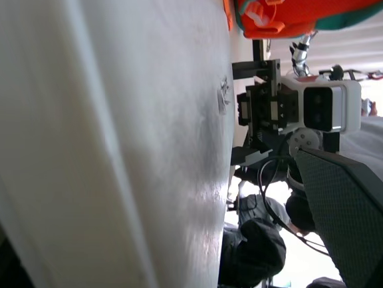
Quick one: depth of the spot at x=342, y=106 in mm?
212

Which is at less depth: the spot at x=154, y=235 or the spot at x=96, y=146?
spot at x=96, y=146

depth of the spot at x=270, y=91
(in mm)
262

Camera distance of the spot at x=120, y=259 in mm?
69

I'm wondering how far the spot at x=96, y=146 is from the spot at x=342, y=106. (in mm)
212

